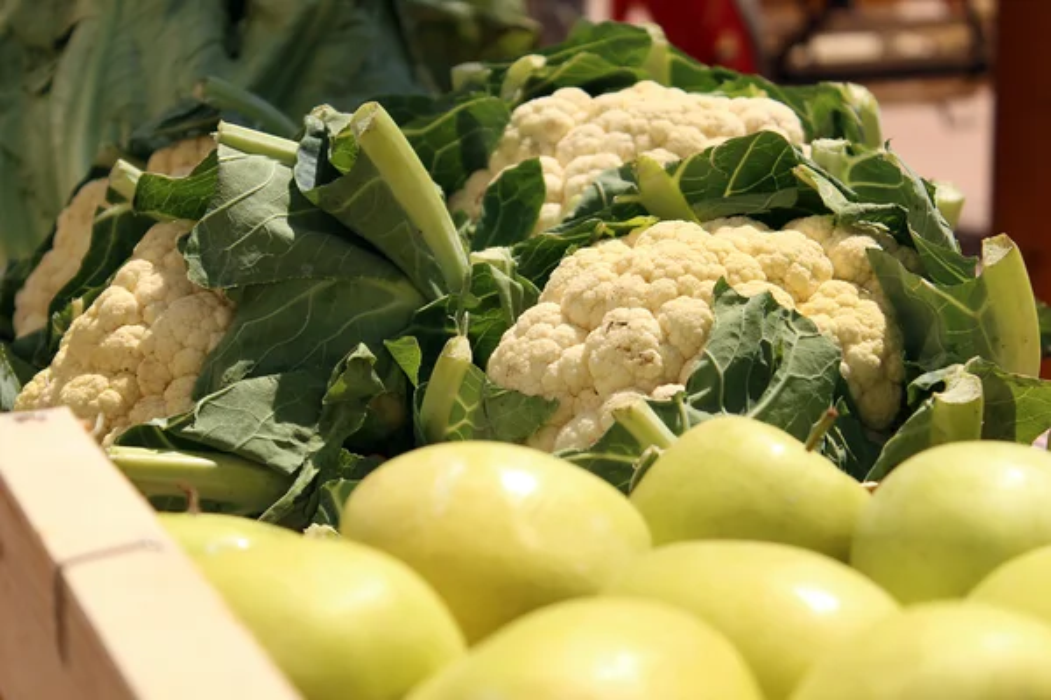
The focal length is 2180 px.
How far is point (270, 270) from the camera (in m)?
0.874
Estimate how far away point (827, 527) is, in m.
0.685
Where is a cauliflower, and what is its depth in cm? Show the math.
Pixel: (670, 317)
Opposite edges: (491, 356), (915, 265)
Apparent size = √((915 - 491)² + (356 - 265)²) = 434 px
Actual size ≈ 16.8 cm
Depth = focal length × actual size / apparent size = 2180 × 16.8 / 434 = 84.4 cm
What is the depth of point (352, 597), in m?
0.600
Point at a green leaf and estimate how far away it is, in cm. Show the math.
Pixel: (741, 382)
Opposite edges: (566, 459), (836, 347)
Apparent size = √((836 - 566)² + (459 - 347)²) = 292 px
Actual size ≈ 11.0 cm
Depth = focal length × actual size / apparent size = 2180 × 11.0 / 292 = 82.1 cm
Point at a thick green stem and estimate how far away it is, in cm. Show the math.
Pixel: (412, 189)
Opposite edges: (363, 105), (466, 282)
Apparent size = √((466 - 363)² + (282 - 105)²) = 205 px
Actual size ≈ 8.3 cm
Depth = focal length × actual size / apparent size = 2180 × 8.3 / 205 = 88.3 cm
